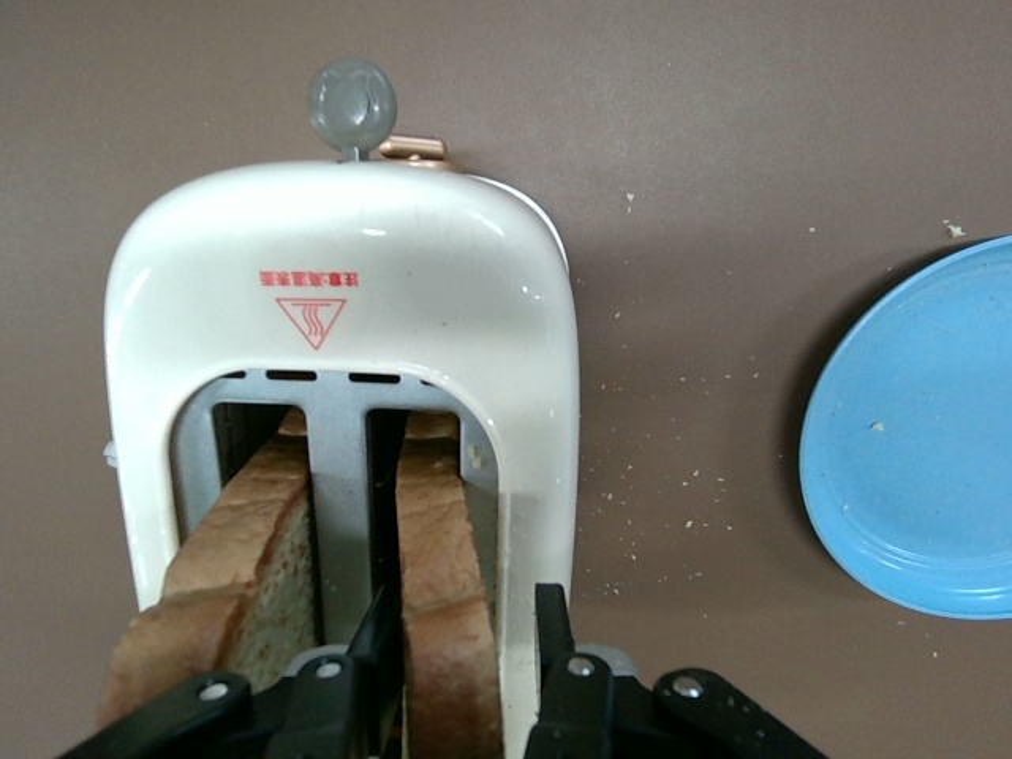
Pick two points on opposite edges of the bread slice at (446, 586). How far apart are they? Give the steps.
True size ≈ 1.7 cm
Endpoints: (402, 588), (482, 585)
Apparent size = sqrt((482 - 402)^2 + (588 - 585)^2) = 80 px
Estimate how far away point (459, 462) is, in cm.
17.0
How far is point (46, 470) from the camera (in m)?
0.349
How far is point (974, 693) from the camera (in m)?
0.361
